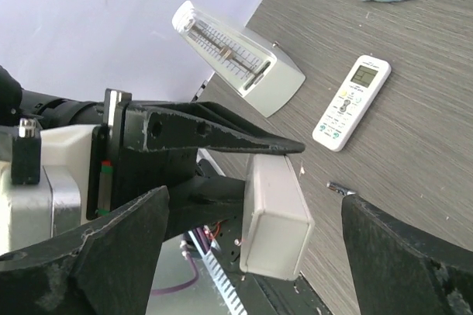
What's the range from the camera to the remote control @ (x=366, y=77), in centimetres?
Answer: 43.5 cm
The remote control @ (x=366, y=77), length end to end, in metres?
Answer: 0.130 m
